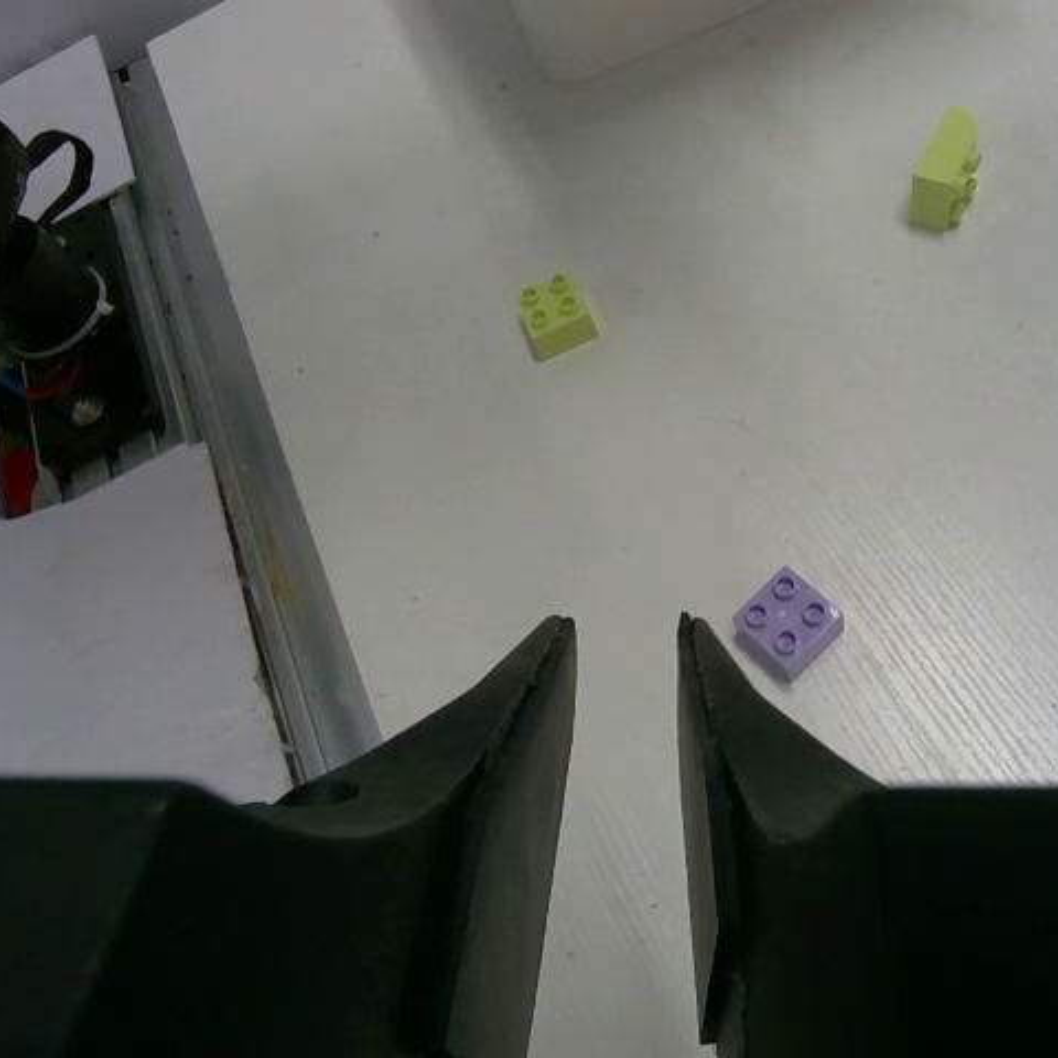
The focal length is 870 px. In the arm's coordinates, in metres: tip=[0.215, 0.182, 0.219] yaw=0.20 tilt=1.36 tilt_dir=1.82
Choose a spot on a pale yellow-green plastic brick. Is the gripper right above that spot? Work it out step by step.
Pale yellow-green plastic brick: pixel (942, 186)
Spot straight below the gripper: (746, 823)
Error right in the picture ~ 0.105 m
Error up in the picture ~ 0.277 m
Picture right, in the arm's axes = (cos(yaw), sin(yaw)) = (cos(0.20), sin(0.20)) = (0.980, 0.199)
Picture up, in the arm's axes = (-sin(yaw), cos(yaw)) = (-0.199, 0.980)
Move = error right * picture right + error up * picture up = 0.105 * (0.980, 0.199) + 0.277 * (-0.199, 0.980) = (0.048, 0.292) m
Goal = tip + move = (0.215, 0.182) + (0.048, 0.292) = (0.263, 0.474) m
Length of the move = sqrt(0.048**2 + 0.292**2) = 0.296 m
Lined up (within 0.02 m)? 0.296 >= 0.02, so no
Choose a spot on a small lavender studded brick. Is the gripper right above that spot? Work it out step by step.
Small lavender studded brick: pixel (785, 627)
Spot straight below the gripper: (746, 823)
Error right in the picture ~ 0.020 m
Error up in the picture ~ 0.070 m
Picture right, in the arm's axes = (cos(yaw), sin(yaw)) = (cos(0.20), sin(0.20)) = (0.980, 0.199)
Picture up, in the arm's axes = (-sin(yaw), cos(yaw)) = (-0.199, 0.980)
Move = error right * picture right + error up * picture up = 0.020 * (0.980, 0.199) + 0.070 * (-0.199, 0.980) = (0.006, 0.073) m
Goal = tip + move = (0.215, 0.182) + (0.006, 0.073) = (0.221, 0.255) m
Length of the move = sqrt(0.006**2 + 0.073**2) = 0.073 m
Lined up (within 0.02 m)? 0.073 >= 0.02, so no
